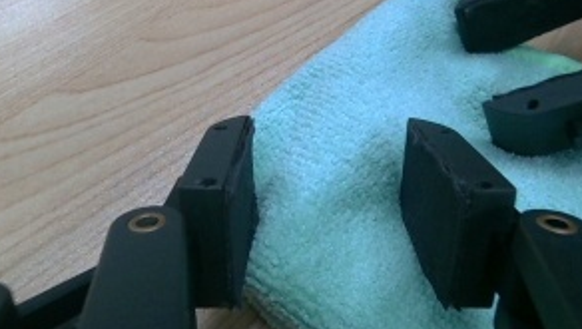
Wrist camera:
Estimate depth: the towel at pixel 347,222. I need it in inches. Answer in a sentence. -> Looking through the camera, the towel at pixel 347,222 is about 3.8 in away.
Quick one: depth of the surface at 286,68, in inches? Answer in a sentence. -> Relative to the camera, the surface at 286,68 sits at a depth of 5.5 in.
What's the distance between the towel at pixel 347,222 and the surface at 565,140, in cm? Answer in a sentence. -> Measured point to point, the towel at pixel 347,222 and the surface at 565,140 are 5.8 cm apart.
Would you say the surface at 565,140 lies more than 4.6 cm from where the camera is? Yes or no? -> yes
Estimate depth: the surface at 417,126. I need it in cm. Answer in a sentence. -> Seen from the camera, the surface at 417,126 lies at a depth of 9.3 cm.
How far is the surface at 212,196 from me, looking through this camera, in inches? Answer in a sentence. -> From the viewpoint of this photo, the surface at 212,196 is 2.8 in away.
